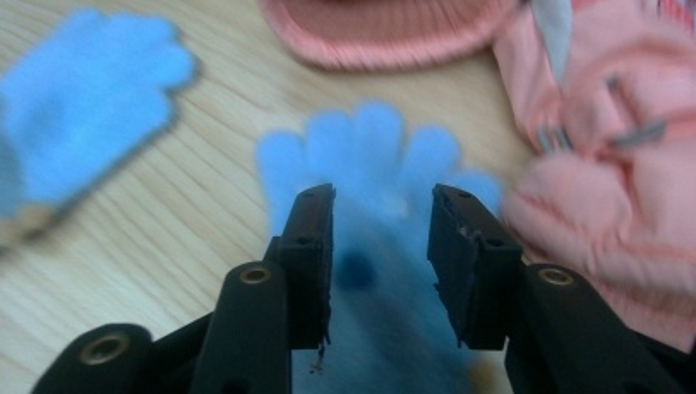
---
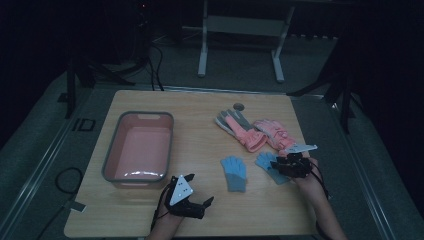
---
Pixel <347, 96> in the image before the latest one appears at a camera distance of 16cm.
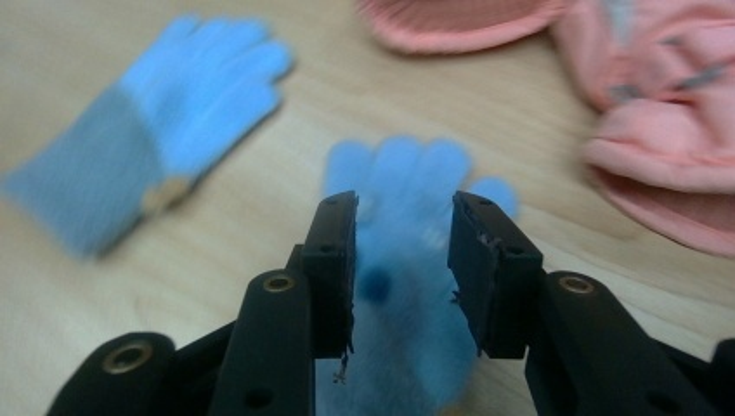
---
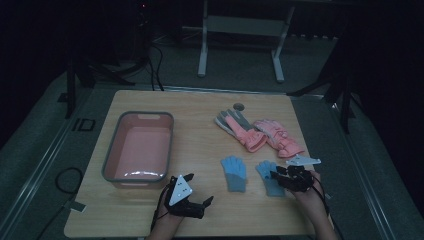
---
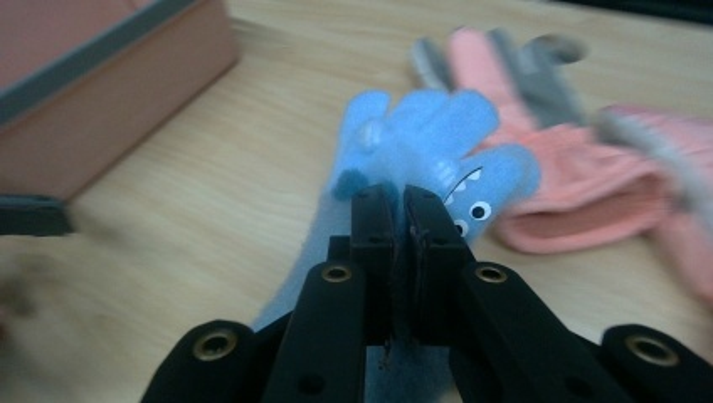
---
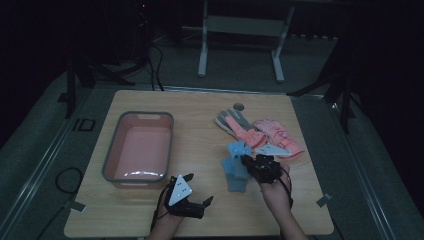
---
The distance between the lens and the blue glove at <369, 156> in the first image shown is 14cm.
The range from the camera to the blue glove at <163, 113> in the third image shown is 16cm.
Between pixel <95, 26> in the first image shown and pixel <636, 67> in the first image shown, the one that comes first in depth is pixel <636, 67> in the first image shown.
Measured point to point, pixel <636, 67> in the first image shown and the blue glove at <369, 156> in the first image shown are 8cm apart.
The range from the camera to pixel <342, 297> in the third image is 7cm.
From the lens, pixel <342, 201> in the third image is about 10cm away.
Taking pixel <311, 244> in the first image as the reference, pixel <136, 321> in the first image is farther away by 5cm.
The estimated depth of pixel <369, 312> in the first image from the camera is 12cm.
